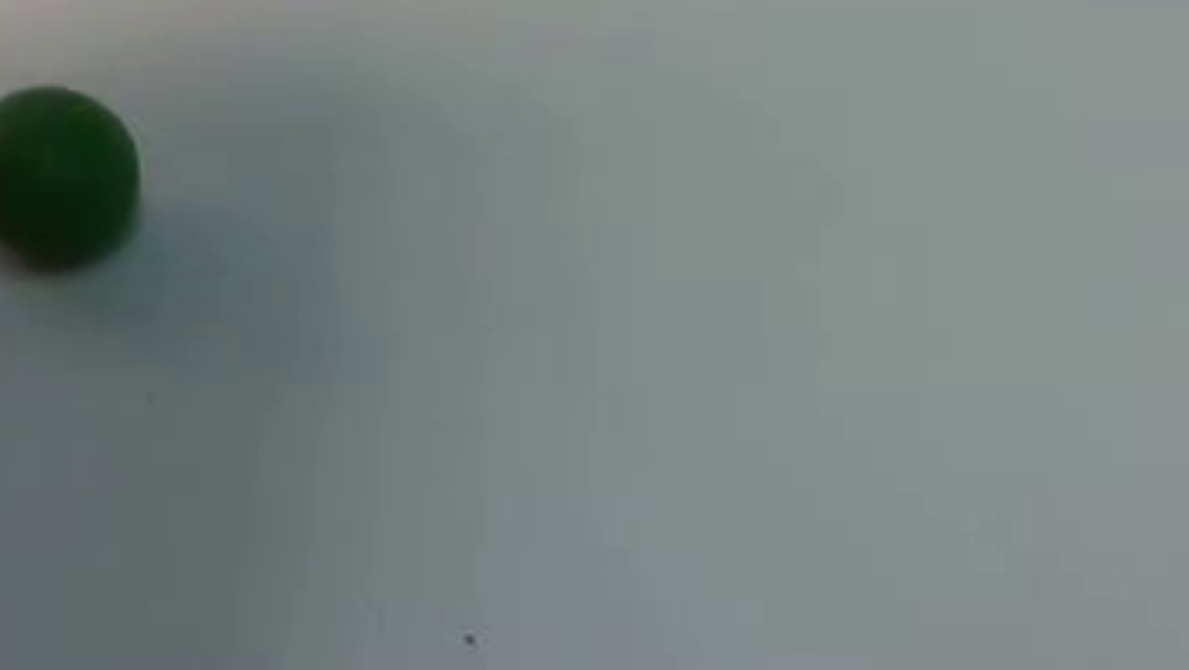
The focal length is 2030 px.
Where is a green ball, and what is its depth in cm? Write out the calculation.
Location: (48, 159)
Endpoints: (51, 88), (51, 266)
Size in the image = 266 − 88 = 178 px
Actual size ≈ 4.4 cm
Distance = focal length × actual size / size in the image = 2030 × 4.4 / 178 = 50.2 cm
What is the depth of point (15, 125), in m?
0.505
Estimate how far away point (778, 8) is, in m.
0.580
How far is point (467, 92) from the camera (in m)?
0.563
